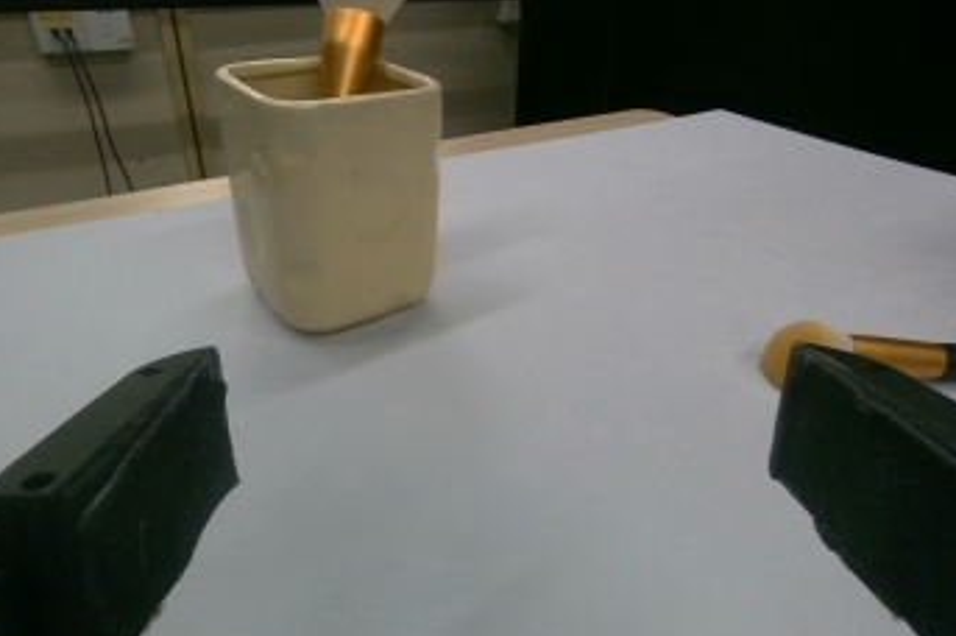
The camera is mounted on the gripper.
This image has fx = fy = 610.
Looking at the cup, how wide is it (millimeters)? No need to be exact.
97 mm.

